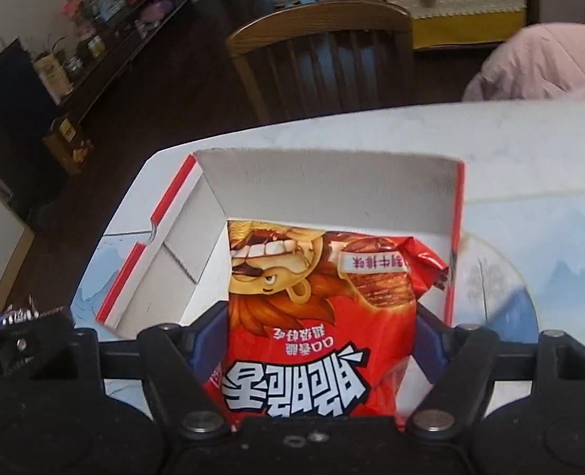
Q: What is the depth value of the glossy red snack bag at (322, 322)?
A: The depth is 12.8 centimeters.
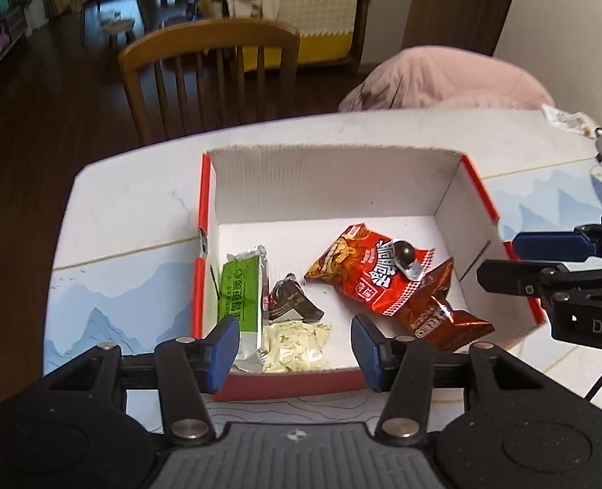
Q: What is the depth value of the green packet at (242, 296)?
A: The depth is 32.5 centimeters.
